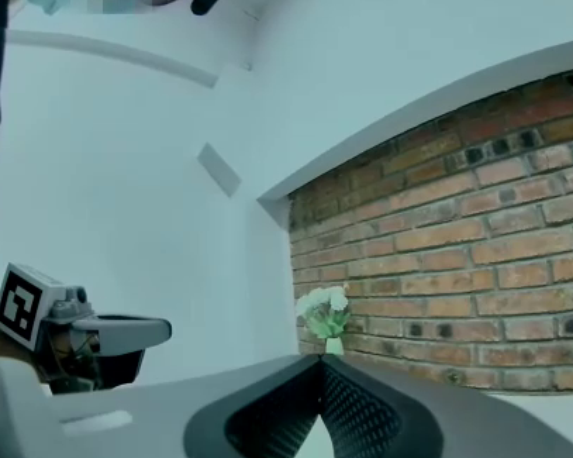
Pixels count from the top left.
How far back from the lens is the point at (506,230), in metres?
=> 0.307 m
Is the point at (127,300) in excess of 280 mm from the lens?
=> Yep
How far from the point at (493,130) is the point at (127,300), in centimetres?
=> 117.2 cm
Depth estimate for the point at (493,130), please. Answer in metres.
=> 0.337 m
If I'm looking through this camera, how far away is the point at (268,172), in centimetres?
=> 83.4 cm
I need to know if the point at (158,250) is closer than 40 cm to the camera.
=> Nope
